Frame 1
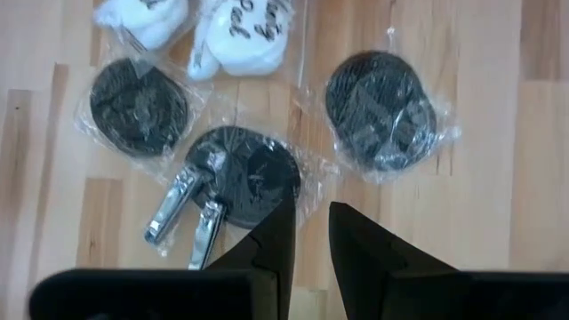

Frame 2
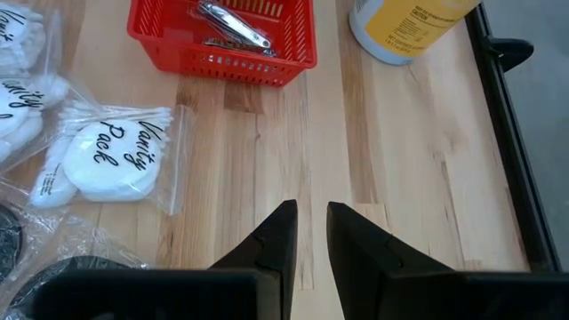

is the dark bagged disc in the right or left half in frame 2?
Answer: Left
